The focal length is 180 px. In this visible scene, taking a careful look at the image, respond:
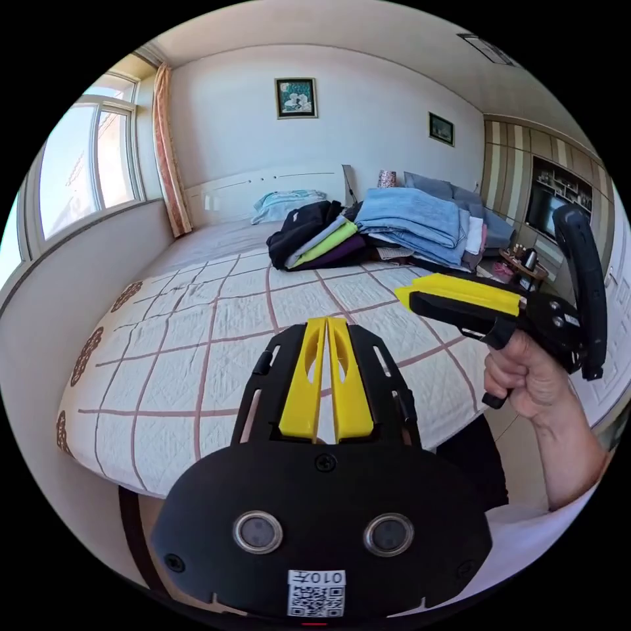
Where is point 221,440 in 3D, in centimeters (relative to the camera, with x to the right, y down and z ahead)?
(-18.6, 23.1, 28.5)

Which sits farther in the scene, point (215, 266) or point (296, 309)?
point (215, 266)

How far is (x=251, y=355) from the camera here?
0.445m

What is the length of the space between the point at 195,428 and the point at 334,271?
2.341ft

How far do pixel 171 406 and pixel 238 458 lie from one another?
0.455 meters

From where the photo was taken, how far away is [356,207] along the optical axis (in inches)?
32.18

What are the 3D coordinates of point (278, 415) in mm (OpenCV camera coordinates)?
(-15, 37, 66)

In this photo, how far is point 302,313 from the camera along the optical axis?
0.559 metres

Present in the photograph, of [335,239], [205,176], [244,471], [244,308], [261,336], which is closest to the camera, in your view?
[244,471]

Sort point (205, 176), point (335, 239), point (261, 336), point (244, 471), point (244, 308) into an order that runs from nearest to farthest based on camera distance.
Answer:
1. point (244, 471)
2. point (261, 336)
3. point (244, 308)
4. point (335, 239)
5. point (205, 176)

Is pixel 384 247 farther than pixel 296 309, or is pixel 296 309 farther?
pixel 384 247

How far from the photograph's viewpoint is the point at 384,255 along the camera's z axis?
76.5cm

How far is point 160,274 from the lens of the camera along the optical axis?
0.961 meters

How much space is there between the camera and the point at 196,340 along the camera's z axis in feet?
1.624

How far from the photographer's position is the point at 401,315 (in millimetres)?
521

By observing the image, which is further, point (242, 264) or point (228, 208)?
point (228, 208)

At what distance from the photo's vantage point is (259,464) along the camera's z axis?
4.5 cm

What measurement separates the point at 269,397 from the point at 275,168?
2637mm

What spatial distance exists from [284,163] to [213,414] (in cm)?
261.6

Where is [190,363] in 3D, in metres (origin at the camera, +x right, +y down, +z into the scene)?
(-0.346, 0.116, 0.427)

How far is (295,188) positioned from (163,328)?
225.7 cm

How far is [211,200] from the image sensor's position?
1804mm

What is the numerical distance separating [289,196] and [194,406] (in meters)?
2.139
